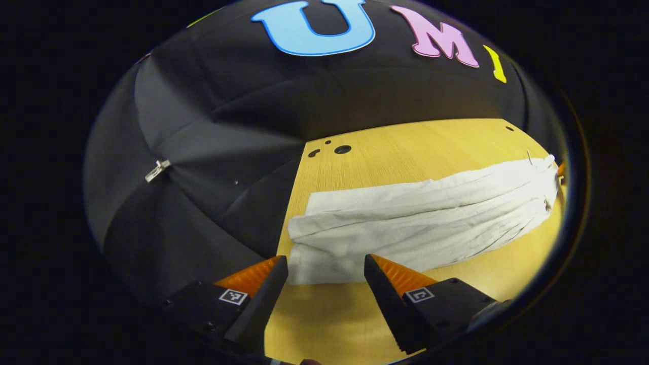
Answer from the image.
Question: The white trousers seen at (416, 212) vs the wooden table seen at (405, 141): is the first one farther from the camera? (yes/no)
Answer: No

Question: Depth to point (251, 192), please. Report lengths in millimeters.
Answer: 587 mm

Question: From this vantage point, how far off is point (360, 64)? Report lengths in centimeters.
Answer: 32.7 cm

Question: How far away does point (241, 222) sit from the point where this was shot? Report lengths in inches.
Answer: 21.3 in

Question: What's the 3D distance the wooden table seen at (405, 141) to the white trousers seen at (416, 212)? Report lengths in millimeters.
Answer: 329 mm

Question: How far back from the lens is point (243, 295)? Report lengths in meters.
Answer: 0.062 m

